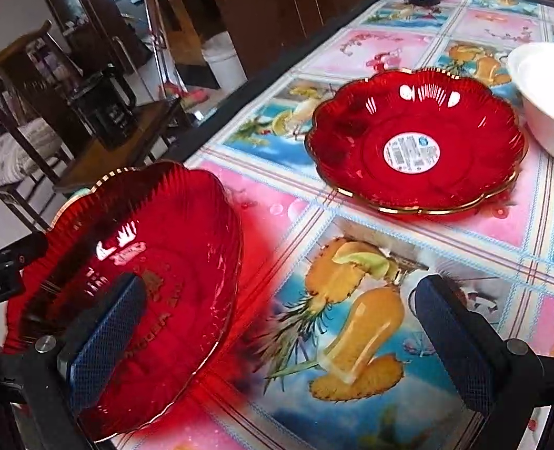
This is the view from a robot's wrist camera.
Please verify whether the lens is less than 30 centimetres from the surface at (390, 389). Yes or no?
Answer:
yes
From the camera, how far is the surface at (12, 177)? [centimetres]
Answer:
approximately 111.1 centimetres
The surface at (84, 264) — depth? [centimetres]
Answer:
approximately 24.9 centimetres
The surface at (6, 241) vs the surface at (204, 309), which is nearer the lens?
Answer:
the surface at (204, 309)
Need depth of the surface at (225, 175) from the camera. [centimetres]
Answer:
approximately 27.3 centimetres
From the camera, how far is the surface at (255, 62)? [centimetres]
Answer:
approximately 162.0 centimetres
